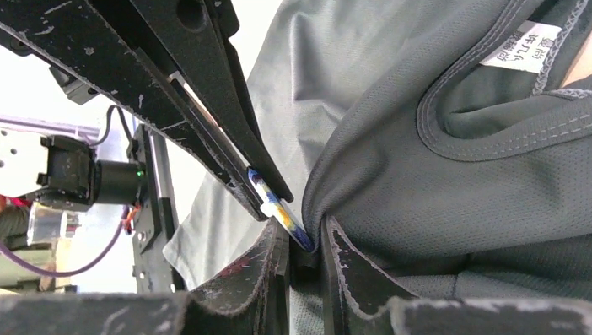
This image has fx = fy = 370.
How far does the shirt at (465, 202) lie from the point of view of this shot?
Answer:
132mm.
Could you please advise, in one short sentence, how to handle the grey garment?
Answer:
Pinch it gently and move it slowly so that it doesn't stretch or snag.
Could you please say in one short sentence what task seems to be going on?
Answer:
A robot seems to be handling a grey garment, perhaps to fold or arrange it.
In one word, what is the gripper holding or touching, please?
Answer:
Fabric
